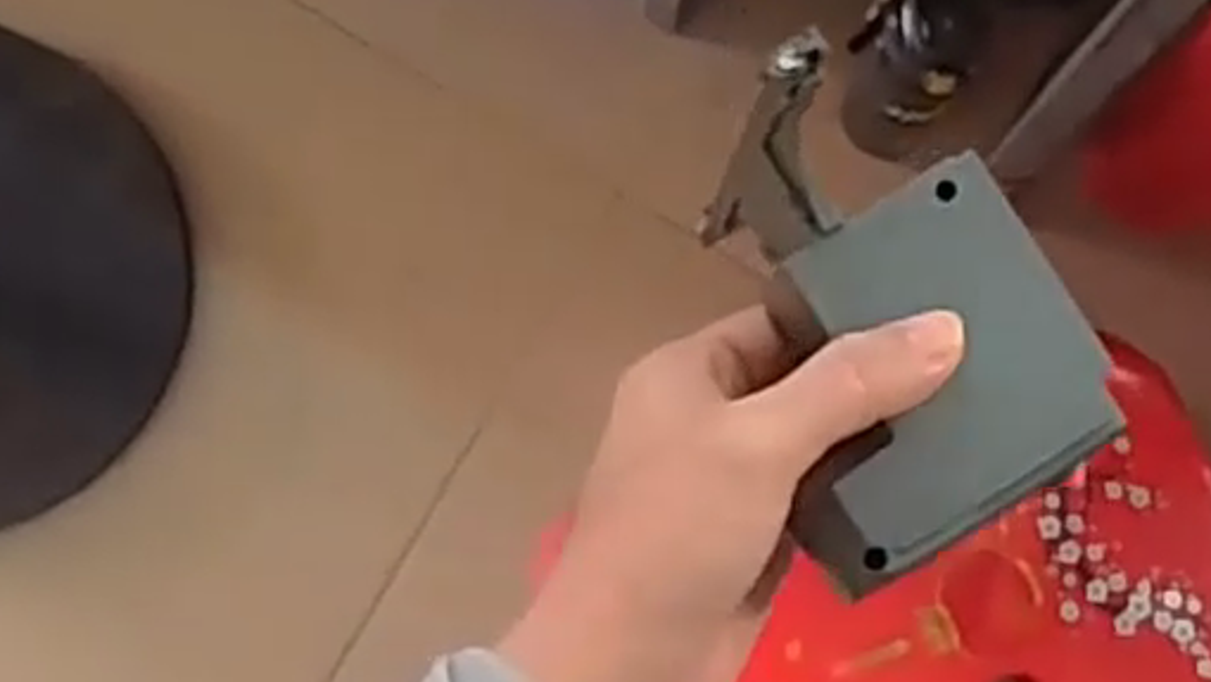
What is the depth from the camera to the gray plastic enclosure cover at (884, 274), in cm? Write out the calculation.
Opposite edges: (782, 41), (1058, 481)
Physical size across the view ≈ 11.4 cm
Size in pixels = sqrt((1058 - 782)^2 + (481 - 41)^2) = 519 px
Focal length ≈ 1600 px
Depth = focal length * physical size / size in pixels = 1600 * 11.4 / 519 = 35.1 cm
